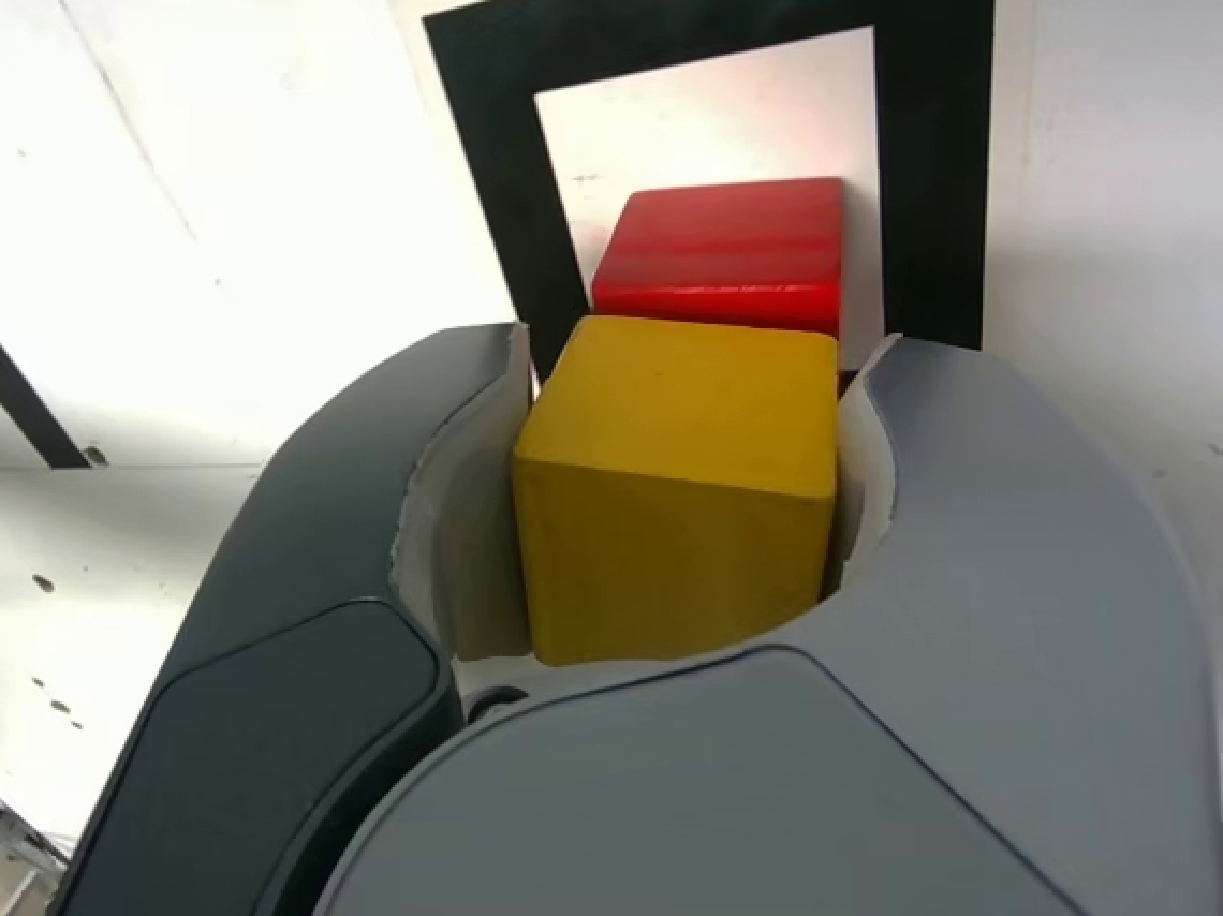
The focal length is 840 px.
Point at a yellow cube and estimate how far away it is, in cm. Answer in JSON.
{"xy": [676, 442], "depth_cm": 10.7}
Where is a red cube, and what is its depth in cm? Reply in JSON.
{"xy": [715, 254], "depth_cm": 14.1}
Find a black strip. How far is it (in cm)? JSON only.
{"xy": [5, 389], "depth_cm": 26.9}
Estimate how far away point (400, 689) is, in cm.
6.7
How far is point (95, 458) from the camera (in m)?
0.278
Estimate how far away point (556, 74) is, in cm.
15.9
